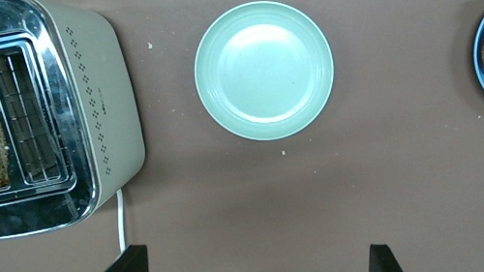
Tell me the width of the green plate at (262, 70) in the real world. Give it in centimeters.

Best guess: 20.0 cm.

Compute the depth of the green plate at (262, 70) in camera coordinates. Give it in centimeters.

The camera is 55.5 cm from the green plate at (262, 70).

